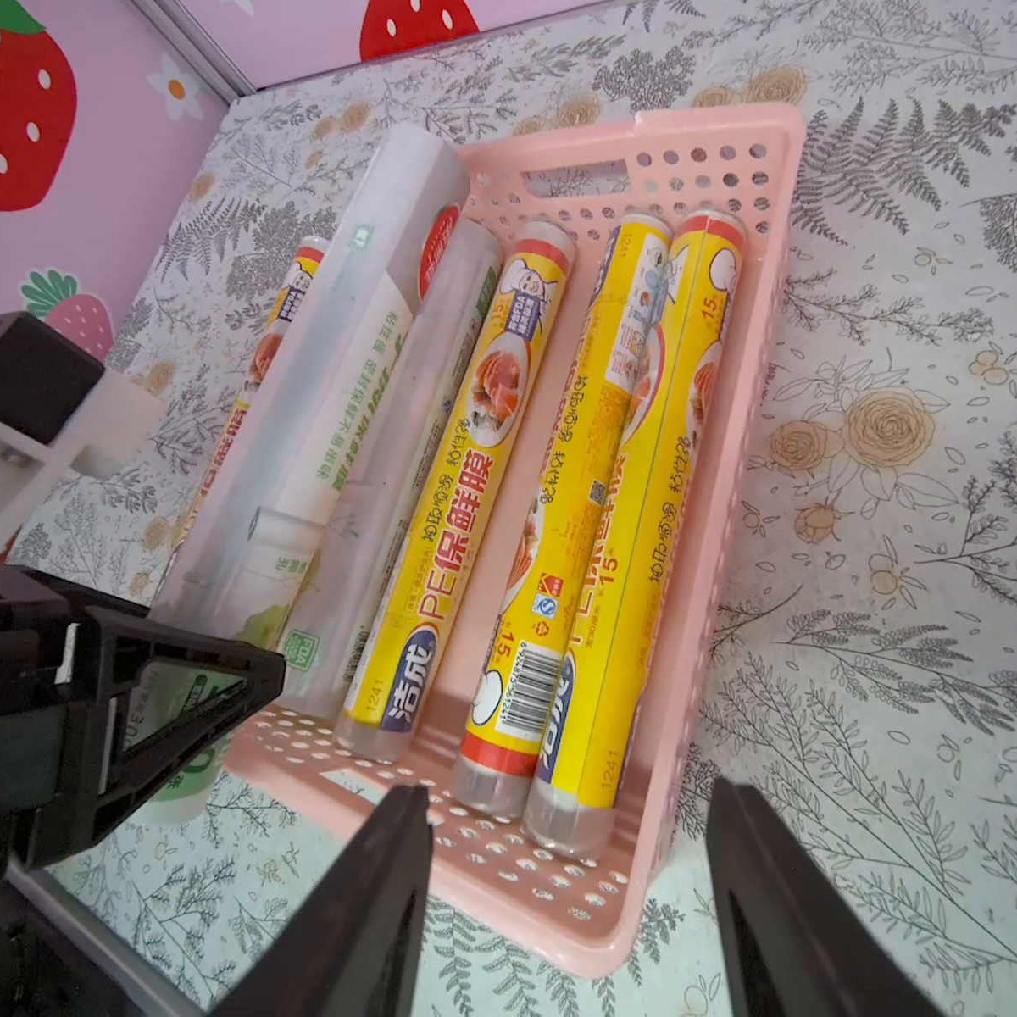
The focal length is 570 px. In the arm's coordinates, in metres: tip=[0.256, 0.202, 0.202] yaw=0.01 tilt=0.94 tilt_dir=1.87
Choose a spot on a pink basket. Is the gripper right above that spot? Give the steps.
Pink basket: pixel (722, 157)
Spot straight below the gripper: (721, 795)
Offset right in the picture ≈ 0.041 m
Offset up in the picture ≈ 0.270 m
Picture right, in the arm's axes = (cos(yaw), sin(yaw)) = (cos(0.01), sin(0.01)) = (1.000, 0.010)
Picture up, in the arm's axes = (-sin(yaw), cos(yaw)) = (-0.010, 1.000)
Move = offset right · picture right + offset up · picture up = 0.041 · (1.000, 0.010) + 0.270 · (-0.010, 1.000) = (0.038, 0.270) m
New position = tip + move = (0.256, 0.202) + (0.038, 0.270) = (0.294, 0.472) m
Distance to move = √(0.038² + 0.270²) = 0.273 m
Lined up (within 0.02 m)? 0.273 ≥ 0.02, so no
